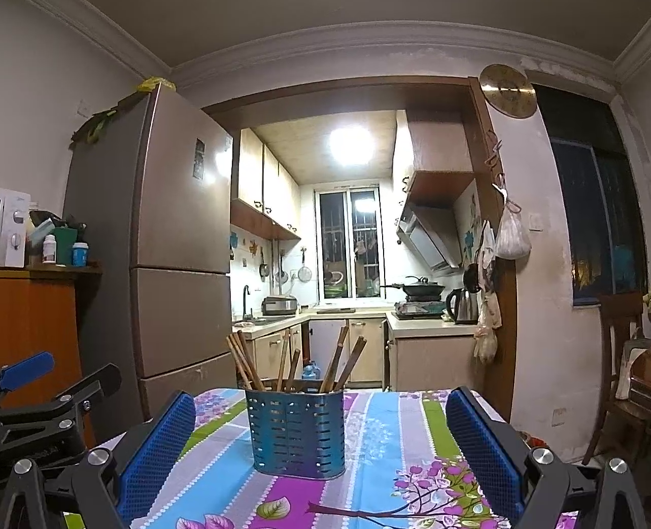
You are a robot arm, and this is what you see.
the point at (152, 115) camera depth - 0.89 m
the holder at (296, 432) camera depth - 0.39 m
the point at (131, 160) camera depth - 0.90 m
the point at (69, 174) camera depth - 1.04 m
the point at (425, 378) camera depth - 1.55 m
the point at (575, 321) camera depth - 1.18 m
